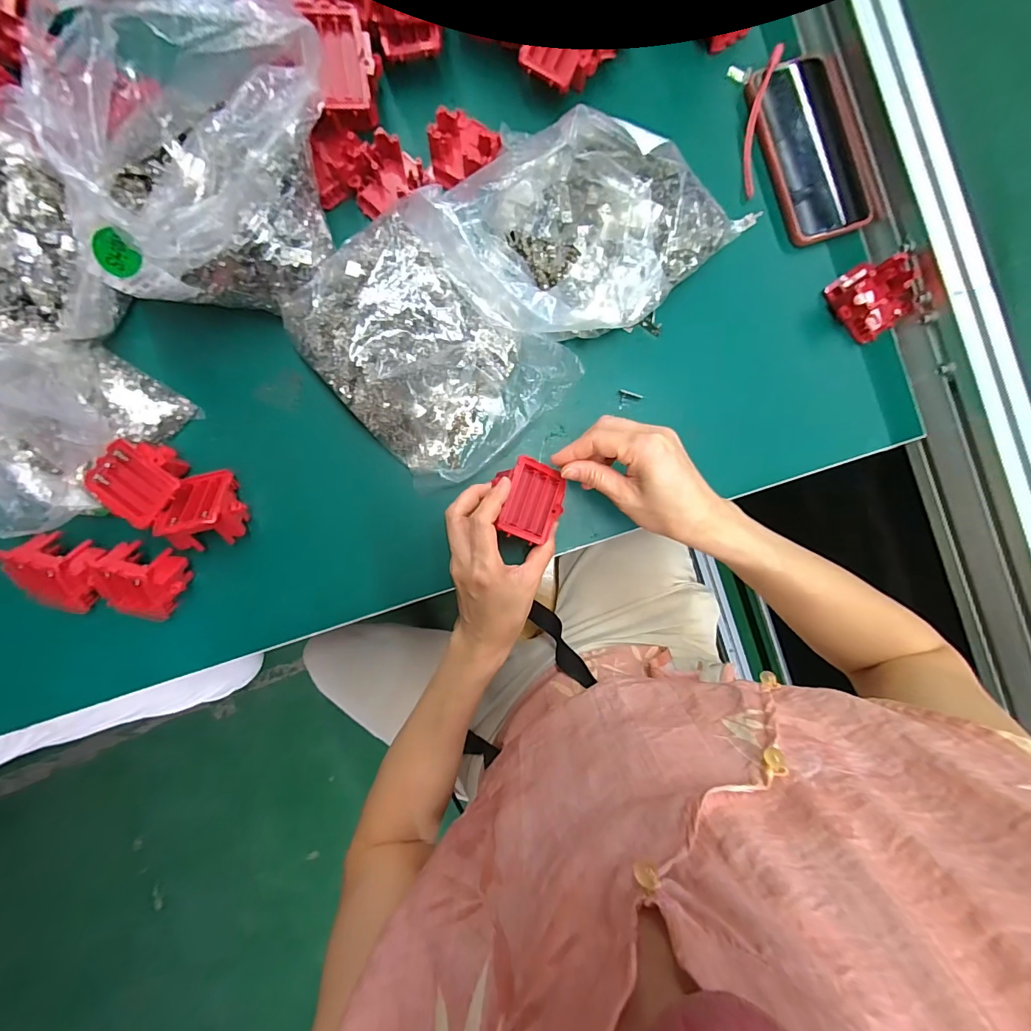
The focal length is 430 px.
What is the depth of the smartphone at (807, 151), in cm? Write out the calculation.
Edges: (783, 62), (840, 236)
True span across the view ≈ 17.3 cm
Span in pixels = √((840 - 783)² + (236 - 62)²) = 183 px
Depth = focal length × true span / span in pixels = 430 × 17.3 / 183 = 40.7 cm
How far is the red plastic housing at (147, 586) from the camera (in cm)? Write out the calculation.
Edges: (90, 578), (192, 578)
True span across the view ≈ 8.5 cm
Span in pixels = 192 - 90 = 102 px
Depth = focal length × true span / span in pixels = 430 × 8.5 / 102 = 35.8 cm
